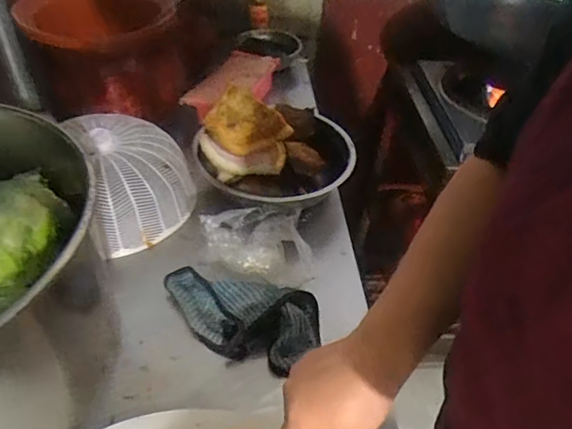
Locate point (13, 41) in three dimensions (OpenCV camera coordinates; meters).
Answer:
(-0.500, -0.318, 0.912)

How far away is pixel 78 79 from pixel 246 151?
0.355 metres

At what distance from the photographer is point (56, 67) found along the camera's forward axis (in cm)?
80.2

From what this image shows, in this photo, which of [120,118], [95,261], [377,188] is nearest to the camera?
[95,261]

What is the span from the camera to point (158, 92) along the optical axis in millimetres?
837

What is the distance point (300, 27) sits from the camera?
3.790 feet

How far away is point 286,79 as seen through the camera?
3.566ft

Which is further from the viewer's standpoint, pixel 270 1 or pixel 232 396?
pixel 270 1

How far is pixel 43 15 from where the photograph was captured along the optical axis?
2.738 feet

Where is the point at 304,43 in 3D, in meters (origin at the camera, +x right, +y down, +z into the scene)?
(0.043, -0.394, 1.140)

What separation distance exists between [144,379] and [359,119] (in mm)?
972

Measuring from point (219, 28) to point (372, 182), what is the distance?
0.636 metres

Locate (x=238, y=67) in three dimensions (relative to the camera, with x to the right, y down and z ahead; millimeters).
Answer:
(-90, -278, 940)

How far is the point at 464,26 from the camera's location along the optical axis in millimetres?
1132

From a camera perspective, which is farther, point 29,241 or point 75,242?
point 29,241

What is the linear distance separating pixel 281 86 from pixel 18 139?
62.0 centimetres

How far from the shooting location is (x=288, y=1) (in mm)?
1155

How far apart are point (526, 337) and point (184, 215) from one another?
0.582m

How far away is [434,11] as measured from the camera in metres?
1.162

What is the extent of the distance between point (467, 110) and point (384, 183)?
1.615 ft

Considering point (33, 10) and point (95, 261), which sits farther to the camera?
point (33, 10)

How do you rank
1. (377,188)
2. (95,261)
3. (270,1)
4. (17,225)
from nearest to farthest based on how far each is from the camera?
(17,225) → (95,261) → (270,1) → (377,188)

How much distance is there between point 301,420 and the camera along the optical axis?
1.301 ft
